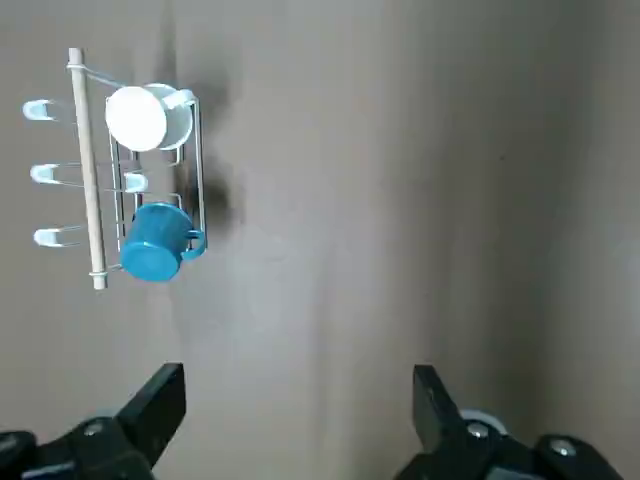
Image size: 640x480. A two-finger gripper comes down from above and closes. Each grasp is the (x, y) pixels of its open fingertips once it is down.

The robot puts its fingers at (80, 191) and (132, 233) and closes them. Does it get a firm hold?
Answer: Yes

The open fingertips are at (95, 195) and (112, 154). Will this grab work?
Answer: No

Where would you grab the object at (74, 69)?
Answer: [[80, 187], [128, 168]]

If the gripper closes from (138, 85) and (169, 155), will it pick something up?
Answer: Yes

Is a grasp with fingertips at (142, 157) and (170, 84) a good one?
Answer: Yes

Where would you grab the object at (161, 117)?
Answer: [[142, 157], [154, 81]]

